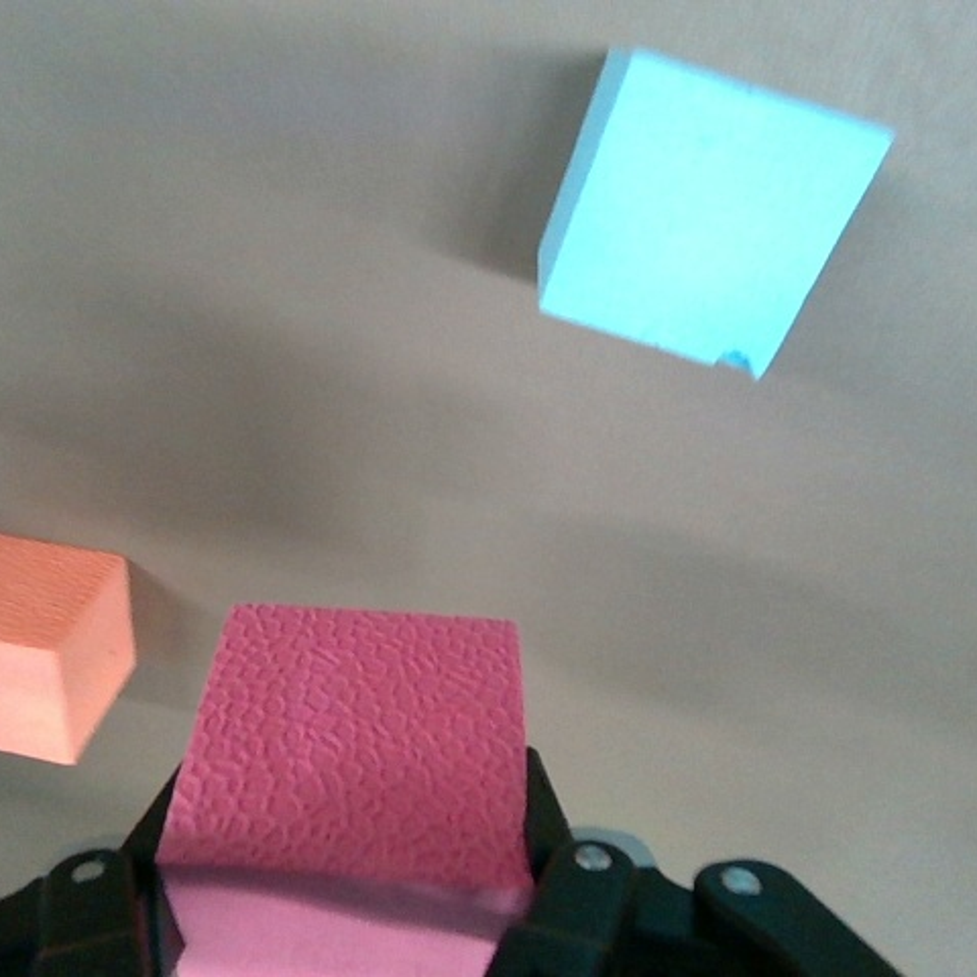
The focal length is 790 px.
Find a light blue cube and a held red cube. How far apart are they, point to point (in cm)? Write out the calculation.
Light blue cube: pixel (705, 214), depth ≈ 17.8 cm
Held red cube: pixel (349, 733), depth ≈ 13.9 cm
Gap in the image plane ≈ 13.1 cm
Depth gap = 17.8 - 13.9 = 3.9 cm
Straight-line distance = sqrt(gap in the image plane^2 + depth gap^2) = sqrt(13.1^2 + 3.9^2) = 13.7 cm
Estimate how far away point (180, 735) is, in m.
0.384
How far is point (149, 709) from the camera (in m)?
0.377
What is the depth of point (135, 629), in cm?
35.1
